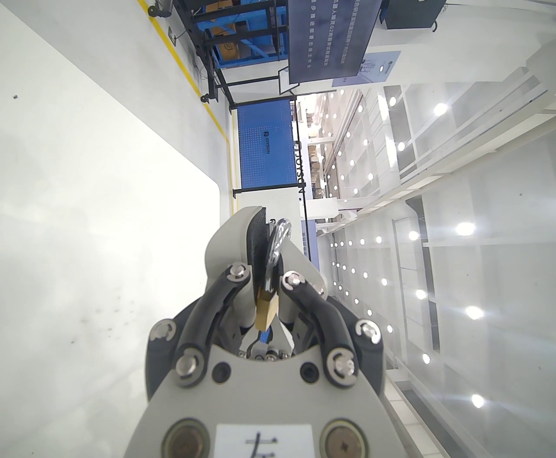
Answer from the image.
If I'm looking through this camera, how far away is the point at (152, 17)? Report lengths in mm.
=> Close to 1381 mm.
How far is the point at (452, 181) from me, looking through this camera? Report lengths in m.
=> Its depth is about 4.910 m.
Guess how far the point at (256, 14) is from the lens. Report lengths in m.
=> 1.859 m or so.
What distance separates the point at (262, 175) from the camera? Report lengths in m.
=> Its depth is about 3.198 m.
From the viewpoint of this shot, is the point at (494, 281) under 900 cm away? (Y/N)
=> Y
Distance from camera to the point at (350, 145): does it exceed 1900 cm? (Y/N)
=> N
